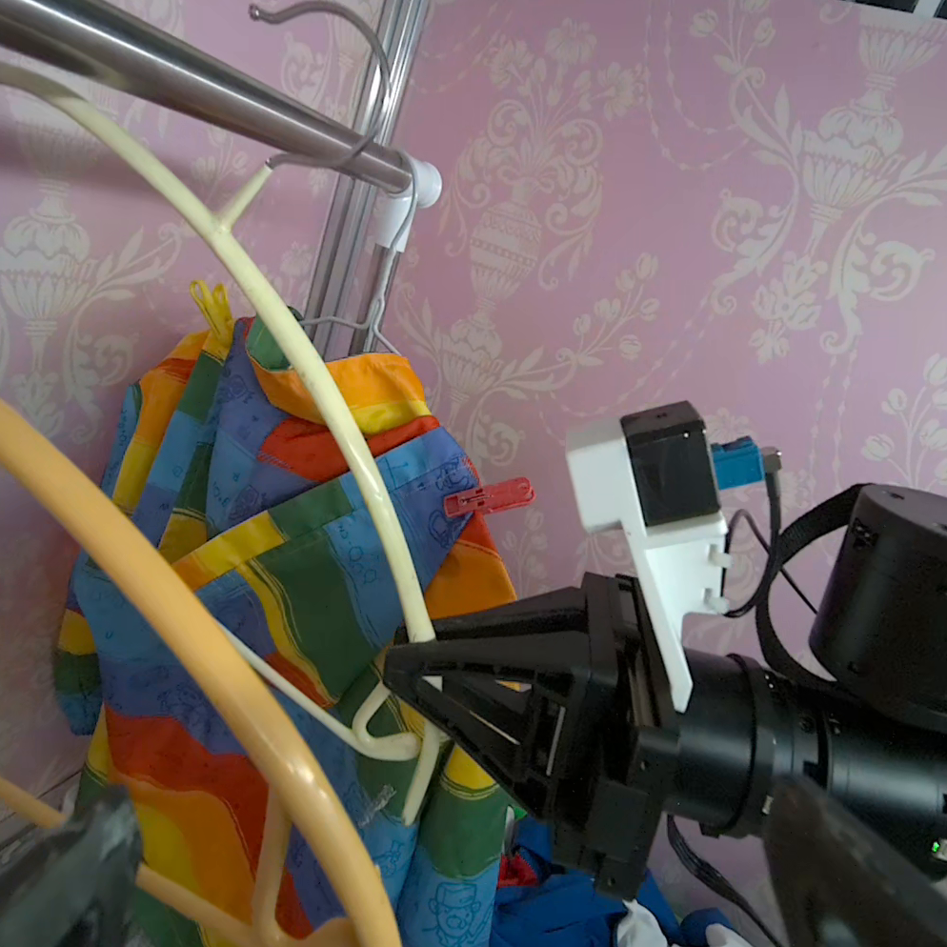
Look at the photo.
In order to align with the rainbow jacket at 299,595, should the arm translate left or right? Pretty sure it's left.
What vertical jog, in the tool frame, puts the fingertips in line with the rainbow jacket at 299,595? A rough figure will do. You'd move 19 cm down.
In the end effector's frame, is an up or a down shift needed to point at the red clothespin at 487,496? You'd move down.
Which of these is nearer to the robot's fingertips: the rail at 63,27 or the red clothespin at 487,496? Nearer: the rail
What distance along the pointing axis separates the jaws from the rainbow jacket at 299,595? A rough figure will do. 28 cm along the approach axis.
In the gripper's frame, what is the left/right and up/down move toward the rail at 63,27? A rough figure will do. It's 11 cm left and 10 cm up.
